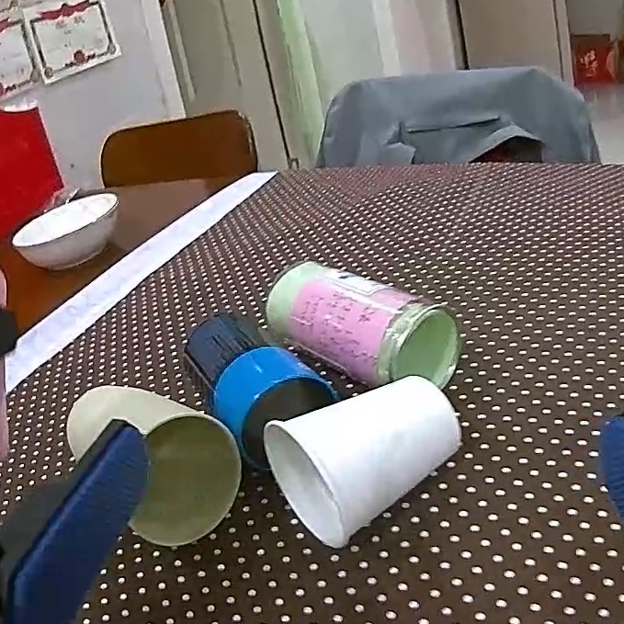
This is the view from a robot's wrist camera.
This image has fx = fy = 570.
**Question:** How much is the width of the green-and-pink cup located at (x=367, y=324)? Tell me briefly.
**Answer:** It measures about 64 mm.

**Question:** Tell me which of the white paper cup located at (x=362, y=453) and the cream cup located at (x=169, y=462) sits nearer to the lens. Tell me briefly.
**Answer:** the white paper cup

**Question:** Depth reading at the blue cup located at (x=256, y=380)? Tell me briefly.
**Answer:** 313 mm from the camera.

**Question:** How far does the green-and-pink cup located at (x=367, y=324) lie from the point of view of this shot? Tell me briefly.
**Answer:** Close to 353 mm.

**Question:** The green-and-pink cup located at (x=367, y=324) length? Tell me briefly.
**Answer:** I'd guess 143 mm.

